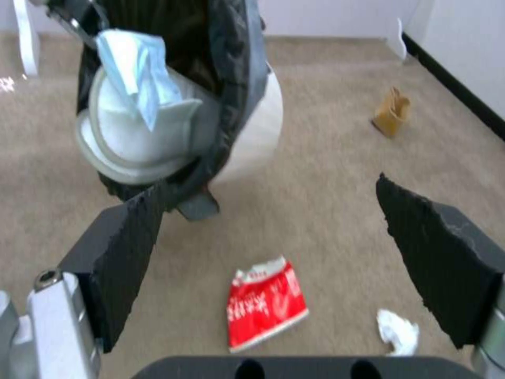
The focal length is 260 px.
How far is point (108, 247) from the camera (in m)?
0.08
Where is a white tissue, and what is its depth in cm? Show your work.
Location: (397, 330)
Edges: (379, 332), (418, 332)
Size in pixels = 418 − 379 = 39 px
Physical size ≈ 7.6 cm
Depth = focal length × physical size / size in pixels = 260 × 7.6 / 39 = 50.7 cm
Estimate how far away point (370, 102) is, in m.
1.04
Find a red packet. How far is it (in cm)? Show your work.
Location: (265, 300)
Edges: (227, 315), (300, 288)
Size in pixels = √((300 − 227)² + (315 − 288)²) = 78 px
Physical size ≈ 15.1 cm
Depth = focal length × physical size / size in pixels = 260 × 15.1 / 78 = 50.3 cm
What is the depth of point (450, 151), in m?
0.98
